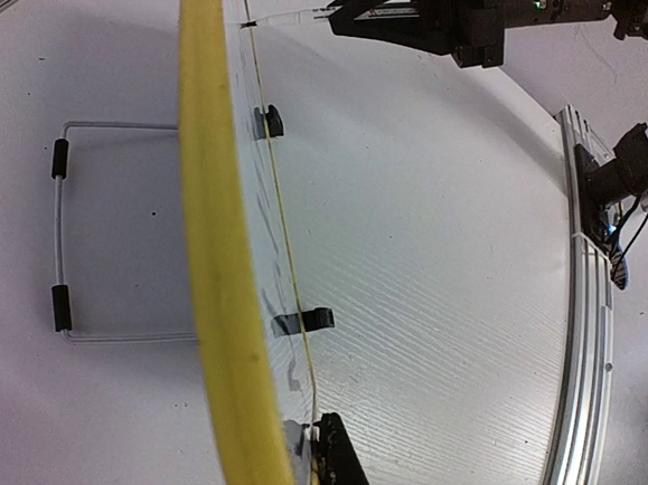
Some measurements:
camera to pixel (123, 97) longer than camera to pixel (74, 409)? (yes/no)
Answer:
Yes.
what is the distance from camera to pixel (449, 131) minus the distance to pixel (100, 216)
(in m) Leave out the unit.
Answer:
0.185
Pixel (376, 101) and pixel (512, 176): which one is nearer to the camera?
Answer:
pixel (376, 101)
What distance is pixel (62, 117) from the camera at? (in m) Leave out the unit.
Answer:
0.230
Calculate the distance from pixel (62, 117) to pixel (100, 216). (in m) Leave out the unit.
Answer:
0.092
